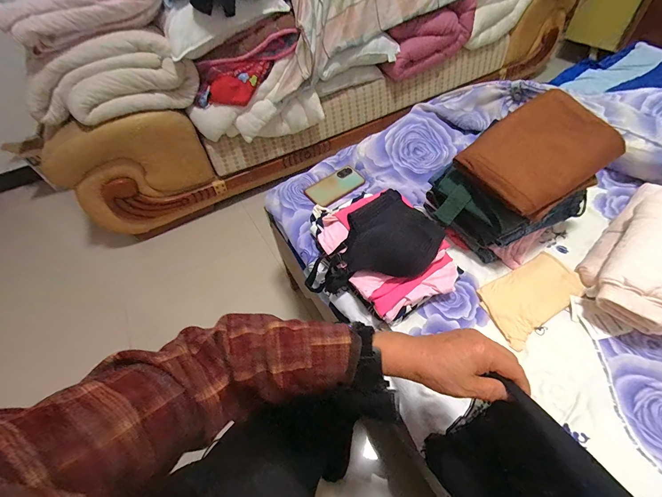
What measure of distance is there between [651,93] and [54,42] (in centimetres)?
163.3

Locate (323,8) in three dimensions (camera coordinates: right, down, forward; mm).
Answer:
(-28, -926, 1181)

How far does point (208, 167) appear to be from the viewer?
134.0 centimetres

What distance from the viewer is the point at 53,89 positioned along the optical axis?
38.08 inches

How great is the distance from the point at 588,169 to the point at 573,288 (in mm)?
217

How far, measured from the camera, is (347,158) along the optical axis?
2.919ft

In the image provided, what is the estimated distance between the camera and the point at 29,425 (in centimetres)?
18.6

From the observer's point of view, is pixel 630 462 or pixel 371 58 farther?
pixel 371 58

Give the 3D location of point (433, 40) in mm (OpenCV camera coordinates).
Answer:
(518, -1050, 1547)

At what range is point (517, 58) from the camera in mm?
2031

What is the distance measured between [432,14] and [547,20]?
1.063 m

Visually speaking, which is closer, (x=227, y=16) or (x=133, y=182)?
(x=227, y=16)

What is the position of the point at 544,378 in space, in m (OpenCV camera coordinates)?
(0.343, 0.209, 0.491)

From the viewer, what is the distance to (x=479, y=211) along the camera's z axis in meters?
0.593

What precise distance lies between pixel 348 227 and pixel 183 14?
0.966 metres

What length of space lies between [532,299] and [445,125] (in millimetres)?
555

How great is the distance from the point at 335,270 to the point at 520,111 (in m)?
0.473

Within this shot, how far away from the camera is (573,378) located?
49.1 centimetres

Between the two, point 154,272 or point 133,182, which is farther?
point 154,272

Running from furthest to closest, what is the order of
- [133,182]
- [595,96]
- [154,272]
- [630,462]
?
1. [154,272]
2. [133,182]
3. [595,96]
4. [630,462]

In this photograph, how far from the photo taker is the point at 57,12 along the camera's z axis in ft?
2.971

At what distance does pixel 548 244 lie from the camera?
2.212ft

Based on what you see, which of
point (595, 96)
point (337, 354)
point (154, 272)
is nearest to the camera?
point (337, 354)
